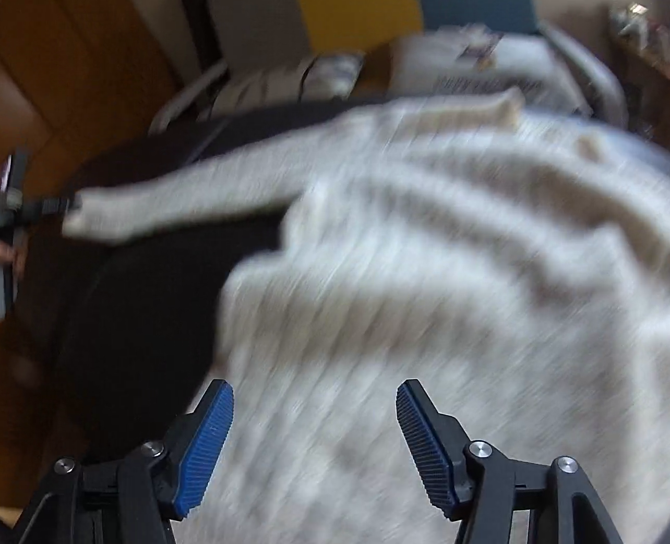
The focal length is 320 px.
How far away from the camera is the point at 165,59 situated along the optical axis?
1281 millimetres

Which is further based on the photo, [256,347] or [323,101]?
[323,101]

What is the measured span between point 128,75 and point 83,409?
159.9 cm

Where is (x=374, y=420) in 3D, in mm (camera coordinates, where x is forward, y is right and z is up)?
(160, 22, -80)

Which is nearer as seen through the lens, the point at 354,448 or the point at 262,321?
the point at 354,448

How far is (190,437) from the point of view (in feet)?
0.245

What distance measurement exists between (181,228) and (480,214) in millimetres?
301

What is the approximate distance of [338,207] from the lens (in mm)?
270

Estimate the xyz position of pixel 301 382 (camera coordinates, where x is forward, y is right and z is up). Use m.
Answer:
(0.184, -0.020, -0.066)

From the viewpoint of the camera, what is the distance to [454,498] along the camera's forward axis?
5.9 cm

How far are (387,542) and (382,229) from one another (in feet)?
0.685

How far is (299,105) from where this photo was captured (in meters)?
0.455

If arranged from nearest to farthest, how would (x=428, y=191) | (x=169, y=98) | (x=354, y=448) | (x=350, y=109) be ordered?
(x=354, y=448), (x=428, y=191), (x=350, y=109), (x=169, y=98)

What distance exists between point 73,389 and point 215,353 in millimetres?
193

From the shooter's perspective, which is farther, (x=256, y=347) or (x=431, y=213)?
(x=431, y=213)

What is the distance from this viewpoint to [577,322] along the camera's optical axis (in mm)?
160

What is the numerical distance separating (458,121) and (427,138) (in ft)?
0.174

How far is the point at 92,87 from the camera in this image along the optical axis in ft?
3.058

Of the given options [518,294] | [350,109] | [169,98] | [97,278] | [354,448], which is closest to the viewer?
[354,448]

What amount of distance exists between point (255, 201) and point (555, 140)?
325 mm

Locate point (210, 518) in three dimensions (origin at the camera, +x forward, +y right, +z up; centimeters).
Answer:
(14.1, -7.4, -14.8)

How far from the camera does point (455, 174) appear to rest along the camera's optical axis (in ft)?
0.858

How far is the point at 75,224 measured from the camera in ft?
1.151
